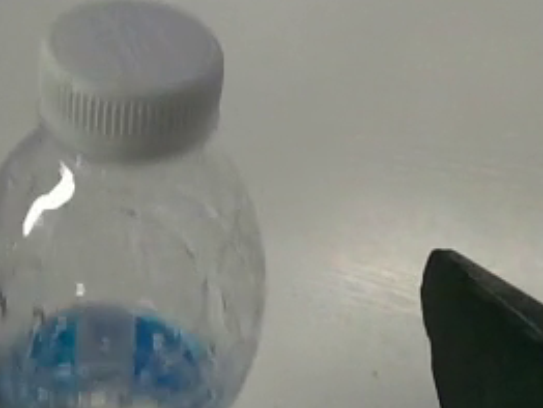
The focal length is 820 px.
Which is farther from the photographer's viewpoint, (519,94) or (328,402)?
(328,402)

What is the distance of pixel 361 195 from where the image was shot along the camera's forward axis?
0.539 m

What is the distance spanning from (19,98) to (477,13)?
44.3 centimetres

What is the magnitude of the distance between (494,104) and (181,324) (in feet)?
1.160

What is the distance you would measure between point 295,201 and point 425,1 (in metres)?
0.160

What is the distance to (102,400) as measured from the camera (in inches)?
7.16

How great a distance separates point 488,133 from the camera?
0.497m

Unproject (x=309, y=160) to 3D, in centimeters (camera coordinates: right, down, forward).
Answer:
(2.6, -3.0, 56.5)

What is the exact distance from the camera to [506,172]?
487mm

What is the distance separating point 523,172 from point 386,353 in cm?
13.8

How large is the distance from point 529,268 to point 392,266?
0.085m

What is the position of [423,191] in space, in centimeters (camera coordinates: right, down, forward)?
(9.4, -0.8, 51.5)

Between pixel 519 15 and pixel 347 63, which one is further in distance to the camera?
pixel 347 63

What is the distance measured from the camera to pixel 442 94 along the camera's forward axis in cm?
51.7

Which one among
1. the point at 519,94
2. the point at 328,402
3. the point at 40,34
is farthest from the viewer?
the point at 40,34

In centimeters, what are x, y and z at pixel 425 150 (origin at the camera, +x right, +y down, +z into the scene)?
(9.7, -3.4, 51.8)

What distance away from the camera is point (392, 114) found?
53.5 cm

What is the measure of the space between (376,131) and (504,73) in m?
0.090

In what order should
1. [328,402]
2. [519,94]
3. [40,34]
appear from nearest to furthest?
1. [519,94]
2. [328,402]
3. [40,34]

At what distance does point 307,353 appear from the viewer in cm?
54.6

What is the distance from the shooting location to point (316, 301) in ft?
1.798

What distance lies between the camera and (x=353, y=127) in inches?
21.66
